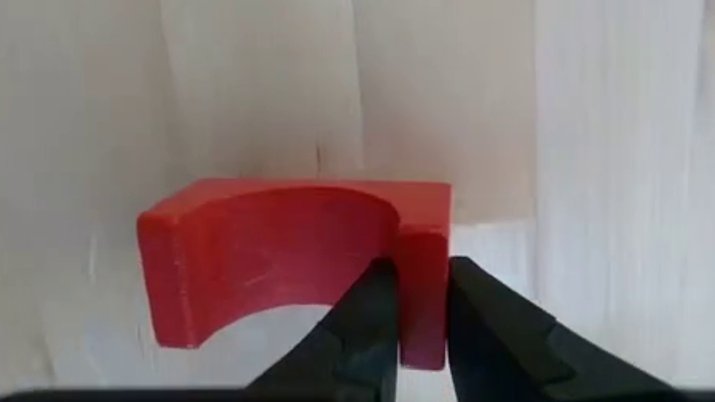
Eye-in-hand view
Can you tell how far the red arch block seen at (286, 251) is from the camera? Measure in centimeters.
12.6cm
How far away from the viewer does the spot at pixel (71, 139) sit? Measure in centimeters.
14.0cm
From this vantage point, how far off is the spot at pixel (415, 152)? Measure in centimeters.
14.8cm
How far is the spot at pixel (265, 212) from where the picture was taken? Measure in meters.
0.123m
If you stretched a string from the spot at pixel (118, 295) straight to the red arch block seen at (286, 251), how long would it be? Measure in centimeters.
6.1cm
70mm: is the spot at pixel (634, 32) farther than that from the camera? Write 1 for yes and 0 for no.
1
